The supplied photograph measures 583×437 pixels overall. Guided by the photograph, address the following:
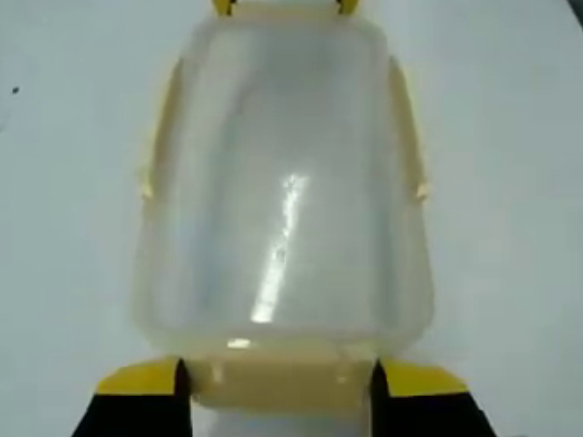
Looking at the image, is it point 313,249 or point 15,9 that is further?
point 15,9

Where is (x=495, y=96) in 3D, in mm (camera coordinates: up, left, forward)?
(88, -155, 247)

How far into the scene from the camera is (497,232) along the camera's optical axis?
208 mm

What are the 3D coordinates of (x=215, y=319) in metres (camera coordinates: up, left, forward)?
(-0.053, 0.039, 0.191)

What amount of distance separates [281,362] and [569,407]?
0.18 metres

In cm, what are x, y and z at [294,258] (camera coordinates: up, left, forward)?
(-2.1, -0.1, 20.0)

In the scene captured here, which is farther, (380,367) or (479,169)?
(479,169)

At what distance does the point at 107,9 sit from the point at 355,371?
44.0 cm

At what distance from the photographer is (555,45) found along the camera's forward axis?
10.35 inches

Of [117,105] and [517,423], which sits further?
[117,105]

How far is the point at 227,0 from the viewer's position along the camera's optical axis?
0.18 metres

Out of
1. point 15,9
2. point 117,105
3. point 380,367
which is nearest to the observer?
point 380,367

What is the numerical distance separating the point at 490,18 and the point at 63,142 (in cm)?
39.5

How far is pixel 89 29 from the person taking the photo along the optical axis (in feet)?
1.12

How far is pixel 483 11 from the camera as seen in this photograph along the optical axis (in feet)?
0.94

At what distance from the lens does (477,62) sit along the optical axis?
0.860ft

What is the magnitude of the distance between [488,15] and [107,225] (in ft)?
1.21

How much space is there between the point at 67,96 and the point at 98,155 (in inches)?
3.70

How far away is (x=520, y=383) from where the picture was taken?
0.17 metres

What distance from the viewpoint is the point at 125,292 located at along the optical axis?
0.22 m

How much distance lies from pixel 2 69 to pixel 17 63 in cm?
2.9

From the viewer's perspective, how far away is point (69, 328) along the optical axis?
0.694 ft

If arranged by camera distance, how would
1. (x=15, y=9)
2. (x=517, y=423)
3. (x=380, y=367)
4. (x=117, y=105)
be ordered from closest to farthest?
(x=380, y=367), (x=517, y=423), (x=117, y=105), (x=15, y=9)
